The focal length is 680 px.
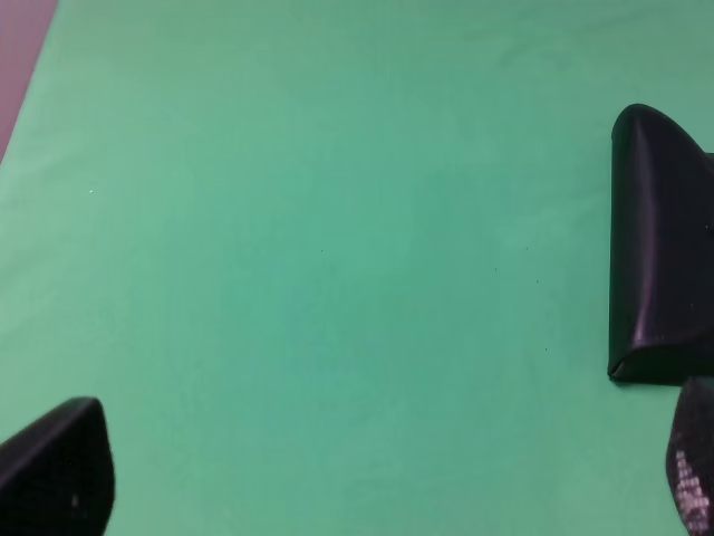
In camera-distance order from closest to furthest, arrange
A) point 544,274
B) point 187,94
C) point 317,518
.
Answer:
point 317,518 → point 544,274 → point 187,94

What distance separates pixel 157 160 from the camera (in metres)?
0.445

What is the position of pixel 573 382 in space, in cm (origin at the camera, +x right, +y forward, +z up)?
(11.3, 35.4, -6.1)

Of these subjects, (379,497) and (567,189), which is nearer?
(379,497)

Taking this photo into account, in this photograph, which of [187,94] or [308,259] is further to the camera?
[187,94]

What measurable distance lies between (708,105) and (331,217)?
0.876 feet

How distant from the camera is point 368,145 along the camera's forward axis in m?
0.447

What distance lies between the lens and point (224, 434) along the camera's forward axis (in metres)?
0.343

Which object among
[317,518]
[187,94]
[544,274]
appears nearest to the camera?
[317,518]

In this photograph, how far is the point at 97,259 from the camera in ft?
1.325

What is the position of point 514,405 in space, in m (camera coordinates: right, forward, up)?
(0.081, 0.347, -0.072)

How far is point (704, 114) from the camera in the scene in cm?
45.6

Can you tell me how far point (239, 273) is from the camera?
1.300 feet

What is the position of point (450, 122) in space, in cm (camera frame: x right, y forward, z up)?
(6.4, 45.7, 9.6)

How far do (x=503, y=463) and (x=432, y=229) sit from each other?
143 mm

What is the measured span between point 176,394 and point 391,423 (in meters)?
0.113

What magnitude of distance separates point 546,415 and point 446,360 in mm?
57

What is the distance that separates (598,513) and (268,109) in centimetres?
31.8

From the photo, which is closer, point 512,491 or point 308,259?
point 512,491

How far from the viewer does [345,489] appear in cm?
32.7

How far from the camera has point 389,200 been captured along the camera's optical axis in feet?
1.385

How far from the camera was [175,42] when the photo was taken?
509 millimetres

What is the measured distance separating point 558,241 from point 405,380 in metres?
0.128
